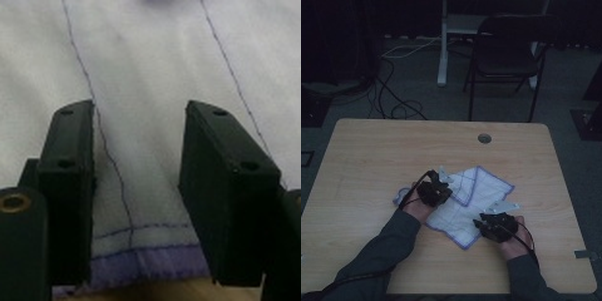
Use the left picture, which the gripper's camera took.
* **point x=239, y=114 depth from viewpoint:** 13 cm
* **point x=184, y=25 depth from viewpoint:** 14 cm
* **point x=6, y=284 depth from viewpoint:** 5 cm
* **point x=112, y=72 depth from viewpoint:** 13 cm
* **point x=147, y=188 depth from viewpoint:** 11 cm
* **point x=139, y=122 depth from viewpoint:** 11 cm
